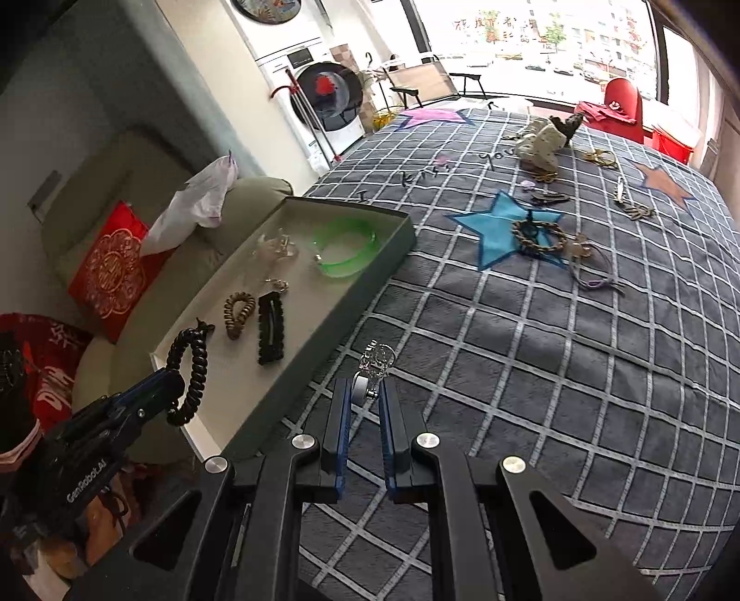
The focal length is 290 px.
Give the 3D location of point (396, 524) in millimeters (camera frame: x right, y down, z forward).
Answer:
(23, 138, 152)

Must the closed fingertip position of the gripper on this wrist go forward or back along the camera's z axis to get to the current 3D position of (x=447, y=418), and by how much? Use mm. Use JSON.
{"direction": "forward", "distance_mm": 54}

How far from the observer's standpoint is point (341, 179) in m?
0.420

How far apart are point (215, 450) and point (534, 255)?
0.351m

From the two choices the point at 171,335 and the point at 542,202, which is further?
the point at 171,335

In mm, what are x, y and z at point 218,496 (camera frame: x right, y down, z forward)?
(-36, 45, 54)

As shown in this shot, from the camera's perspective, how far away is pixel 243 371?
0.262 m

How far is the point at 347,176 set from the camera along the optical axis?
0.417 metres

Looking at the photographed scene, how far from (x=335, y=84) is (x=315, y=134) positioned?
2.077 feet

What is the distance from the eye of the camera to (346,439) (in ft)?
0.278

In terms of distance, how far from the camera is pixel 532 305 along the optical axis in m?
0.205

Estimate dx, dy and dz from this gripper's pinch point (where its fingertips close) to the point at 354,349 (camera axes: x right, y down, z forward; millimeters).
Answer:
(-7, -8, 110)

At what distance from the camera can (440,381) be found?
200 millimetres

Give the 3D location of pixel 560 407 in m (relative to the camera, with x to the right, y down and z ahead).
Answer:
(0.138, 0.063, 0.156)

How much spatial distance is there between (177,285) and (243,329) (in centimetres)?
46.9

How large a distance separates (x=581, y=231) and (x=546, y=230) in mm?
43

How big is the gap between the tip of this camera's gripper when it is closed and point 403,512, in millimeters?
101

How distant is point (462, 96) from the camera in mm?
1294

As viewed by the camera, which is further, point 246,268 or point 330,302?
point 246,268

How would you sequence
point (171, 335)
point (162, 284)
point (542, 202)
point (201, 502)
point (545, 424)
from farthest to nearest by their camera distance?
point (162, 284) > point (171, 335) > point (542, 202) > point (545, 424) > point (201, 502)

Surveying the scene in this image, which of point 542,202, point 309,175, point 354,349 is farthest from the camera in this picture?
point 309,175

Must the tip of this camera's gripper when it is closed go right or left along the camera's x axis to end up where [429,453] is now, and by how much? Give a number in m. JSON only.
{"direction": "right", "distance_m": 0.018}

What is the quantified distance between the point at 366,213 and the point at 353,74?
1745 millimetres

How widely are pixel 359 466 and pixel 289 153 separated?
129.0 cm

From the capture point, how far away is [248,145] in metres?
0.908

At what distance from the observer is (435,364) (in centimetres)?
20.9

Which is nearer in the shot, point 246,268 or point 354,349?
point 354,349
